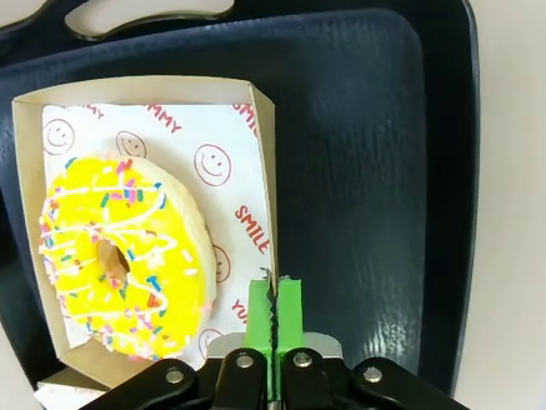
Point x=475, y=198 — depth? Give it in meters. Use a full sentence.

The distance between the lens and point x=475, y=198 is 0.187 m.

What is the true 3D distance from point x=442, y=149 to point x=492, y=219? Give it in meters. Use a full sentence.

In the real scene, point x=442, y=149 and point x=492, y=219 are separated by 0.055 m, point to point.

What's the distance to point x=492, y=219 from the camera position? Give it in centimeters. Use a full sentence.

The estimated depth of point x=492, y=219 from the camera is 21.9 cm.

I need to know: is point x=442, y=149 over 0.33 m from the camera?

no

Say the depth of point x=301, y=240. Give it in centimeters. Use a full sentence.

Along the camera's viewing axis, point x=301, y=240 is 23.3 cm out.

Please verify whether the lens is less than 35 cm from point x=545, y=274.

yes

